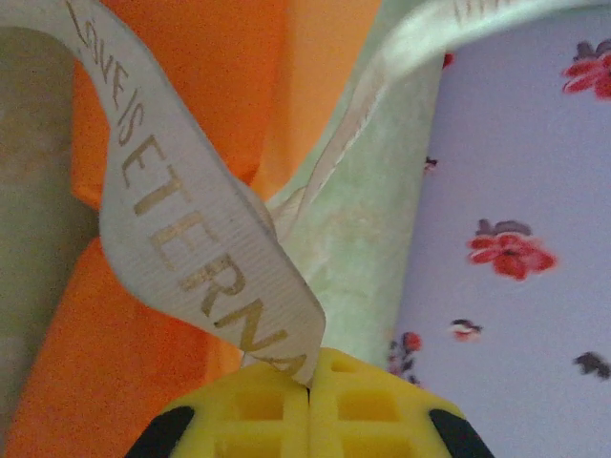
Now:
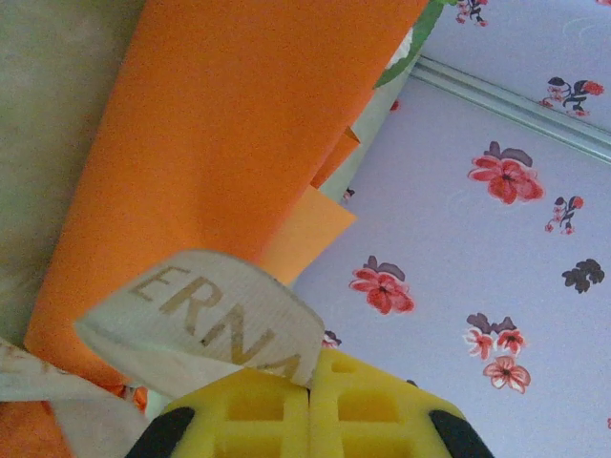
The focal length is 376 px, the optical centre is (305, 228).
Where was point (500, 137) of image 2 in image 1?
[588, 33]
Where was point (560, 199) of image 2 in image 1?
out of view
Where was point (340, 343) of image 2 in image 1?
[480, 329]
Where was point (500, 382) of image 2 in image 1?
out of view
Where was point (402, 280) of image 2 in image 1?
[528, 234]
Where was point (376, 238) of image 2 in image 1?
[479, 198]
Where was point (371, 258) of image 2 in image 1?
[482, 222]
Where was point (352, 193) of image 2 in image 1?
[435, 162]
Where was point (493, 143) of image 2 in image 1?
[580, 45]
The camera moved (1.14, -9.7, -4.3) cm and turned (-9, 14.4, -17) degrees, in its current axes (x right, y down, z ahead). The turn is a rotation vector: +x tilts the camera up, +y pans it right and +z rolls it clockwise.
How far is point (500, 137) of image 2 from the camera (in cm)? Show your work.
Same point in image 1: (588, 33)
Lens distortion: small
Corrected for the turn = (588, 33) rotated by (9, -14.4, 17) degrees = (523, 65)
Disparity in y = 65 - 137 = -72 px
Pixels from centre = 65 - 228 = -163 px
Depth = (focal length * move down - pixels from centre * move ahead) / disparity = (376 * (-9.7) - (-163) * (-4.3)) / (-72) = (-3647.2 - 700.9) / (-72) = -4348.1 / (-72) = 60.4 cm
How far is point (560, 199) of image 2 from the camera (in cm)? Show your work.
Same point in image 1: out of view, so can't triangulate
Depth by eye ~ 59.0 cm
